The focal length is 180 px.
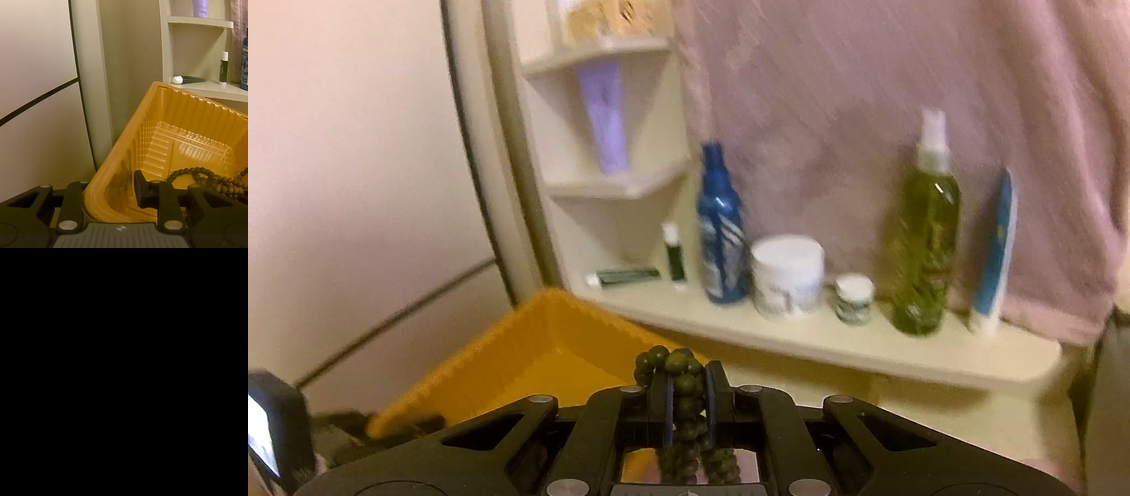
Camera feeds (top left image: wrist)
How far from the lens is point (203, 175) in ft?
0.719

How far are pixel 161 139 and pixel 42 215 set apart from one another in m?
0.232

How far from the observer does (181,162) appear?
242 millimetres

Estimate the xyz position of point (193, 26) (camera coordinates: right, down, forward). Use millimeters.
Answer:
(150, -210, 325)

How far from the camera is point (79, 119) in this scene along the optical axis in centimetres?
44.0

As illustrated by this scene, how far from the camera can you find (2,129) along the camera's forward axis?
9.62 inches

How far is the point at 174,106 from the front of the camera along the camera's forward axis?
1.000 feet

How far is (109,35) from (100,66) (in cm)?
8.1

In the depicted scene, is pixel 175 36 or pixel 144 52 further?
pixel 144 52

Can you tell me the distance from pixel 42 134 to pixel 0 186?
0.135 meters

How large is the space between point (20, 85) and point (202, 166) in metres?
0.323

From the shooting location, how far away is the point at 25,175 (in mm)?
296

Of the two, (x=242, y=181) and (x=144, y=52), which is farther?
(x=144, y=52)

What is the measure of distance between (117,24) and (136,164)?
13.28 inches

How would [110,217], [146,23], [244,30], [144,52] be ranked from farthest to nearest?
[144,52]
[146,23]
[244,30]
[110,217]

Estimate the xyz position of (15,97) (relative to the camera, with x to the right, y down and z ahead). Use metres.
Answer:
(-0.182, -0.046, 0.263)

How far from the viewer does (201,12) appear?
259 mm

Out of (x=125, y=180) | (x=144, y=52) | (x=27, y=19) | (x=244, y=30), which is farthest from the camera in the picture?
(x=144, y=52)

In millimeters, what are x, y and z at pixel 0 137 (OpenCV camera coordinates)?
(-199, 20, 241)

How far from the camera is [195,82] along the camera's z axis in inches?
13.37

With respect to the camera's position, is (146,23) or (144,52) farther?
(144,52)

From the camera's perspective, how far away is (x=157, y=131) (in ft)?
0.961

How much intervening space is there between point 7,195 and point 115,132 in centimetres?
34.3
